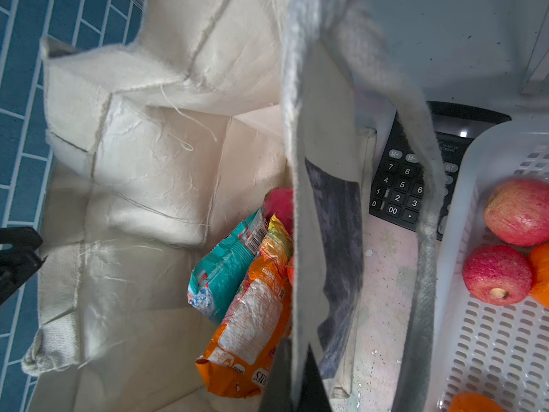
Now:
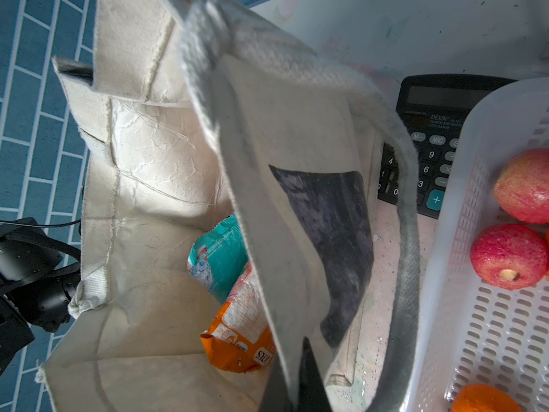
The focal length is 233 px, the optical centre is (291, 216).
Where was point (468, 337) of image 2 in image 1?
[458, 348]
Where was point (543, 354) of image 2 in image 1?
[524, 363]
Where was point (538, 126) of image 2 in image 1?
[526, 159]
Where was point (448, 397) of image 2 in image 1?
[440, 405]
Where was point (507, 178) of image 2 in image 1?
[498, 204]
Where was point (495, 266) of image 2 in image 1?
[487, 285]
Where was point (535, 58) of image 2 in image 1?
[515, 92]
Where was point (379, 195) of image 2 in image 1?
[371, 210]
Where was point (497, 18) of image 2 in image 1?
[482, 53]
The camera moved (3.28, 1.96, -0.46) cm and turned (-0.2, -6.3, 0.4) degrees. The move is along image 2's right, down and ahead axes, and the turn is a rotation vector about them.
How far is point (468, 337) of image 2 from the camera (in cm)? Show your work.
In image 1: (458, 348)
Lens distortion: small, but non-square pixels can throw off triangulation
Estimated depth ≈ 26.2 cm
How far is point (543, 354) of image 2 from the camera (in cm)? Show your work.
In image 1: (524, 363)
Lens distortion: small, but non-square pixels can throw off triangulation
Estimated depth ≈ 22.9 cm
